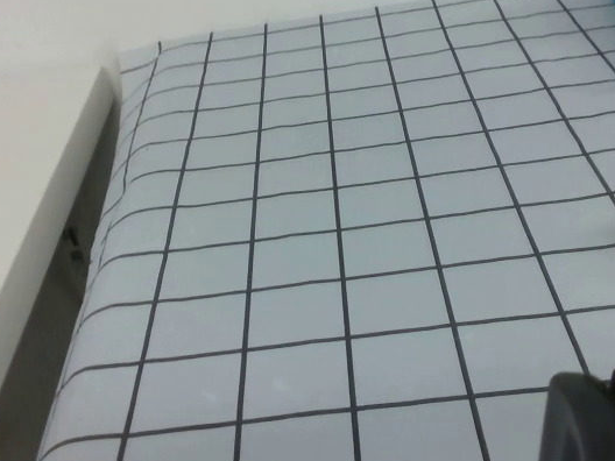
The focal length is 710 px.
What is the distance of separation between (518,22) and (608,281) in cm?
29.4

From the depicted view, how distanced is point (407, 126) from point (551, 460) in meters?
0.356

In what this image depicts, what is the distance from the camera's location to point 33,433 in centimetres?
42.1

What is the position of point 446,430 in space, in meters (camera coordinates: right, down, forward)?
(0.053, 0.077, 0.269)

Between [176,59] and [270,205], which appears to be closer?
[270,205]

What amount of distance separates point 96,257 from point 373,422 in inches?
7.76

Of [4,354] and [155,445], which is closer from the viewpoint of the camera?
[155,445]

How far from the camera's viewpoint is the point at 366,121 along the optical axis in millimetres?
461

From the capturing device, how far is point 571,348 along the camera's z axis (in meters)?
0.290

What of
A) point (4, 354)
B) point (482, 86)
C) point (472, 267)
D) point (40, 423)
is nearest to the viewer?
point (472, 267)

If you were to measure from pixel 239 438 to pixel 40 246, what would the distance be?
0.217 metres

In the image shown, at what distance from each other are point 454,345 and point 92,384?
15.8 cm

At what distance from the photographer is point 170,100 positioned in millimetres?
521

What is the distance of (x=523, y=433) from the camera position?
10.34 inches

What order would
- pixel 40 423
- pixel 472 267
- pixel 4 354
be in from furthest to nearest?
pixel 40 423 → pixel 4 354 → pixel 472 267

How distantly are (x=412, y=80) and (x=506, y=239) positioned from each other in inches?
7.24

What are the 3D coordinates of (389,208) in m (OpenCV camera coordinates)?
(0.045, -0.012, 0.384)

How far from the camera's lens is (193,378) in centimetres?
30.7

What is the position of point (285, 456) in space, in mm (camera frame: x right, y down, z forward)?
(-8, 87, 270)

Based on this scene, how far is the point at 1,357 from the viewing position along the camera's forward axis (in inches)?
14.59

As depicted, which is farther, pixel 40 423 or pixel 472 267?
pixel 40 423

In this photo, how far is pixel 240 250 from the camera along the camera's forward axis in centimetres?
37.3

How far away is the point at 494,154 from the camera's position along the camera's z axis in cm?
41.3
